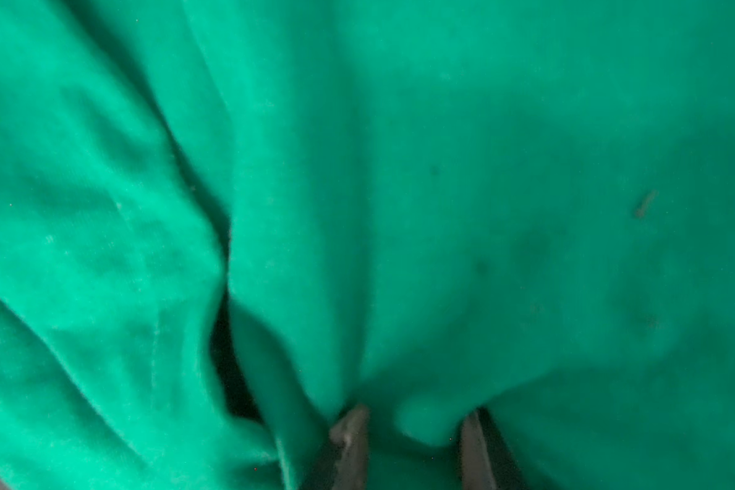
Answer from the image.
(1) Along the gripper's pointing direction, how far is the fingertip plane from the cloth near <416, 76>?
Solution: approximately 0.6 inches
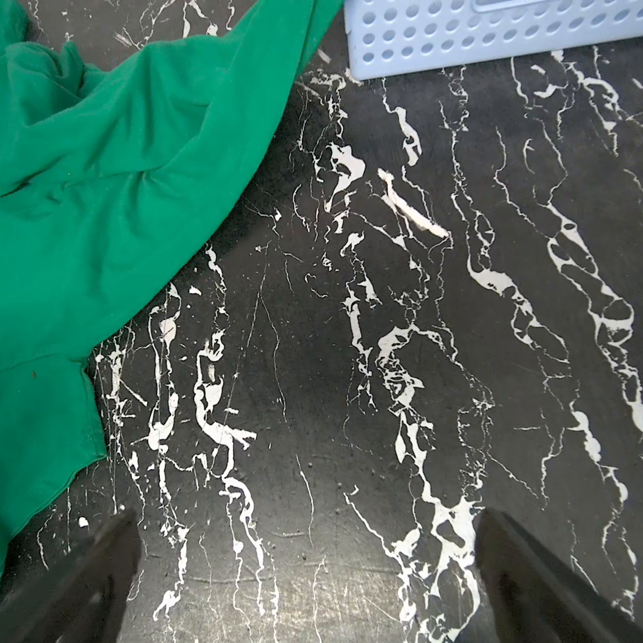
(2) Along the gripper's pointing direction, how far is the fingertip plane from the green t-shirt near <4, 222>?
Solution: approximately 9.5 inches
